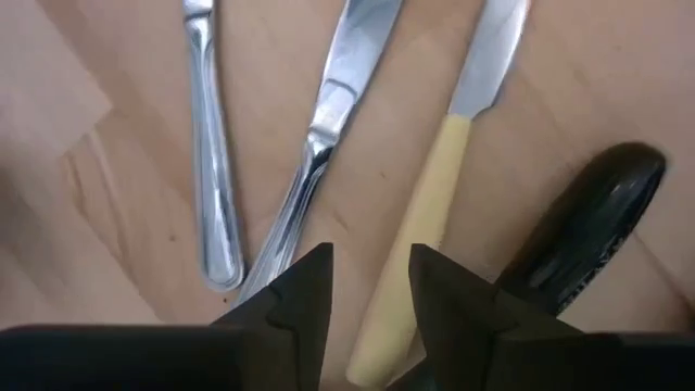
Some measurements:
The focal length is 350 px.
**Work out how much the end effector should move sideways and vertically to point at the silver knife seen at (367, 17). (in centimetres) Round it. Just the number. Positive means right and down.**
[+0, -7]

**How far is the fingertip position from the blade seen at (503, 16), in centimetres? Round it. Just the number.**
9

**pointing line of jaws within 1.9 centimetres of the cream-handled table knife seen at (387, 332)
Yes or no?**
No.

**How deep is the silver knife seen at (367, 17) relative to the fingertips, in the gripper's pointing direction, in centimetres? Round it. Just the number.**
5

**Along the gripper's pointing direction, how far is the fingertip plane from the cream-handled table knife seen at (387, 332), in centimetres? Round it. Just the number.**
1

